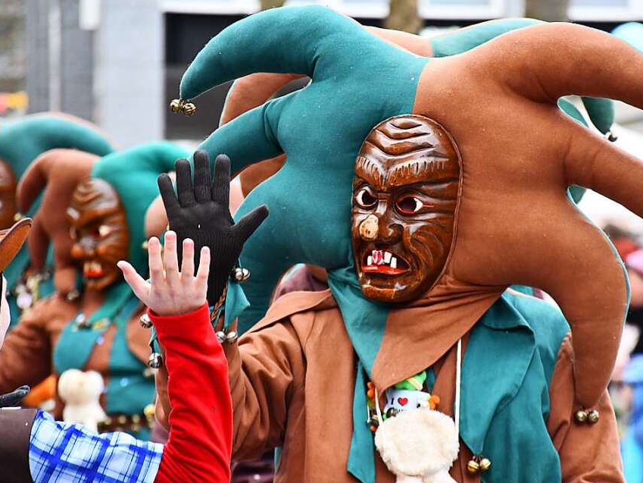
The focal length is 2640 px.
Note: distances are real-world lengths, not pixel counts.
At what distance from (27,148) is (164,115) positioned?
14.6 m

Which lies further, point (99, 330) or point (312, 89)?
point (99, 330)

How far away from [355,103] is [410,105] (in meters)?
0.14

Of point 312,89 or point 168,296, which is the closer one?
point 168,296

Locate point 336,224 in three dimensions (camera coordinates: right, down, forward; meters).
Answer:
(0.04, -0.04, 6.37)

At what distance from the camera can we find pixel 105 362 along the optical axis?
433 inches

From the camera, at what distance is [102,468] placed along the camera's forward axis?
4.94 metres

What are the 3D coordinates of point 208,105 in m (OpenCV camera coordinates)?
(-1.15, -1.38, 26.86)

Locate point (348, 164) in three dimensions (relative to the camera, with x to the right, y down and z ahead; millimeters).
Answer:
(64, -186, 6378)

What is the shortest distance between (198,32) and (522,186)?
21337 millimetres

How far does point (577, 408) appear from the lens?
6.35m

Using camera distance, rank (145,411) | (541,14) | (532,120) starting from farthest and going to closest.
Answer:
(541,14)
(145,411)
(532,120)

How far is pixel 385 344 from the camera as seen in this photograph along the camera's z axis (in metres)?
6.29

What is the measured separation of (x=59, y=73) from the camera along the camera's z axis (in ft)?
95.8

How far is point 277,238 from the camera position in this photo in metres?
6.48

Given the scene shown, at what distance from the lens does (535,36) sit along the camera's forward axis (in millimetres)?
6022

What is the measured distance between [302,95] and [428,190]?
47 cm

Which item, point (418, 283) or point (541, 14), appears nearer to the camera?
point (418, 283)

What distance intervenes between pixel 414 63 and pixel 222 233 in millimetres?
1111

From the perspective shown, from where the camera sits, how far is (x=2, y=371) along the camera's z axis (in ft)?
37.6

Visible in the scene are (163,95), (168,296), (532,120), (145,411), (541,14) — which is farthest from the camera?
(163,95)

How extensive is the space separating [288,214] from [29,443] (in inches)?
62.6

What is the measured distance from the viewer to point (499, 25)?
23.0ft
